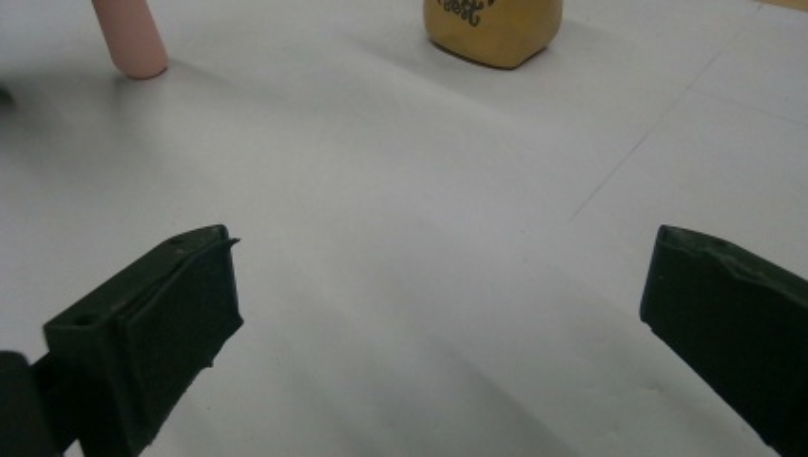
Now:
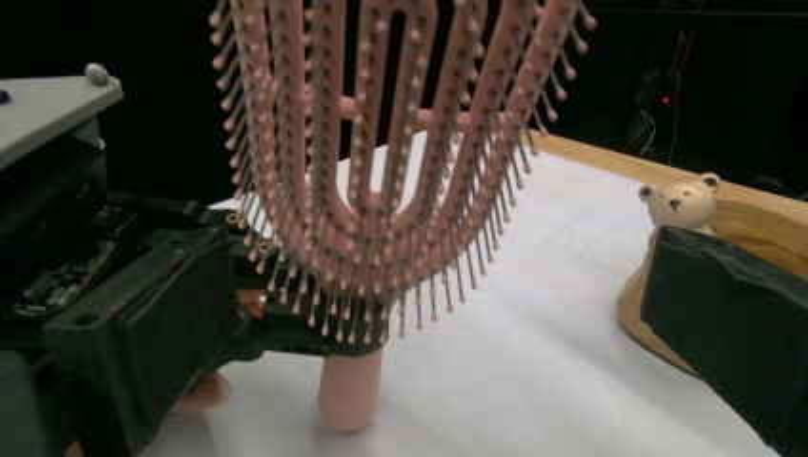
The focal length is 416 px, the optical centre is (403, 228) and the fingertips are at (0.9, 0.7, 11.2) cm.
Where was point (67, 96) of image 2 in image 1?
out of view
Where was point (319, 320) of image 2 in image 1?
out of view
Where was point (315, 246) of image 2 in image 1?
out of view
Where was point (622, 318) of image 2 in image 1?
[431, 35]
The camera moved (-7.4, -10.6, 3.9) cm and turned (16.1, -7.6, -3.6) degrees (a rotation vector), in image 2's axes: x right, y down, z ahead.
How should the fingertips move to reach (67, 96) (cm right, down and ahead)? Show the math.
Same point in image 1: out of view, so can't triangulate
Depth by eye ≈ 11.7 cm
Right of the camera ≈ -9.6 cm
Down from the camera ≈ -3.8 cm
Offset = (right, down, depth) - fingertips = (-9.6, -3.8, 11.7) - (0.9, 0.7, 11.2) = (-10.5, -4.5, 0.5) cm
Would the fingertips close on that exact spot? no
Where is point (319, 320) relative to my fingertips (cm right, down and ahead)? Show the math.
Same point in image 1: out of view, so can't triangulate
Depth by eye ≈ 13.6 cm
Right of the camera = (x - centre x) × depth / focal length = (319 - 403) × 13.6 / 416 = -2.7 cm
Down from the camera = (y - centre y) × depth / focal length = (320 - 228) × 13.6 / 416 = 3.0 cm
Offset = (right, down, depth) - fingertips = (-2.7, 3.0, 13.6) - (0.9, 0.7, 11.2) = (-3.6, 2.3, 2.4) cm
Would the fingertips close on that exact spot? no
